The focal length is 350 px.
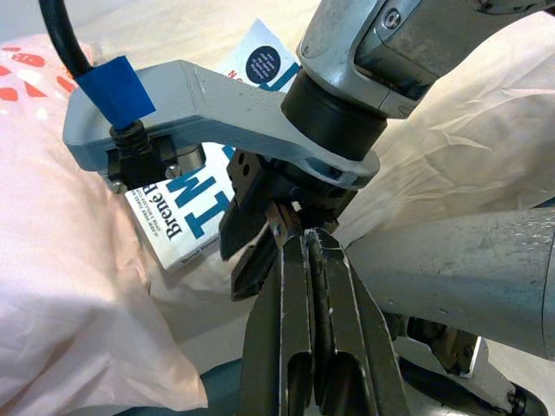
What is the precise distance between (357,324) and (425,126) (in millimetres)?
292

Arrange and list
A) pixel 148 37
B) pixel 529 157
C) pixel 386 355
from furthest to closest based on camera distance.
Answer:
pixel 148 37
pixel 529 157
pixel 386 355

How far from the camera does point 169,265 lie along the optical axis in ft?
0.981

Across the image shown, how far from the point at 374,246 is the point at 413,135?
0.106 meters

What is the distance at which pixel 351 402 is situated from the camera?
64 mm

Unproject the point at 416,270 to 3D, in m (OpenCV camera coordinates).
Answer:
(0.101, 0.046, 0.263)

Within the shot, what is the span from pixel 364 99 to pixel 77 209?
26.0cm

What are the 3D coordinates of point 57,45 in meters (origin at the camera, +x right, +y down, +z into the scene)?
(-0.064, -0.047, 0.104)

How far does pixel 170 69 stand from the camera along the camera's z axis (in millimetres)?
139

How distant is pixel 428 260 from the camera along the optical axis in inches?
10.18

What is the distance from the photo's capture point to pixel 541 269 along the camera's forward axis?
204mm

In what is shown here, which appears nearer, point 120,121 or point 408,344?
point 120,121

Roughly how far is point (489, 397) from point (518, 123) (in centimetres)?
37.4

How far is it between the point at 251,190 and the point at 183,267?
0.515 feet

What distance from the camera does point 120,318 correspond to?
0.230m

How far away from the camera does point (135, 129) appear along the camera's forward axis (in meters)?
0.120

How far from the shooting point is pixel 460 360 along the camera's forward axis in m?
0.420

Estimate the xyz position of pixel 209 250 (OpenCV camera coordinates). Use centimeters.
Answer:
(-5.9, 3.6, 30.5)

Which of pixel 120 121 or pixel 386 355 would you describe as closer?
pixel 386 355

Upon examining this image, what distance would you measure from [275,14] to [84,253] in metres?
0.427

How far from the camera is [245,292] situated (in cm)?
22.1

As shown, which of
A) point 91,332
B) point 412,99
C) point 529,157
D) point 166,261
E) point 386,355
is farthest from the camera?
point 529,157

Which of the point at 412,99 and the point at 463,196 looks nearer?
the point at 412,99
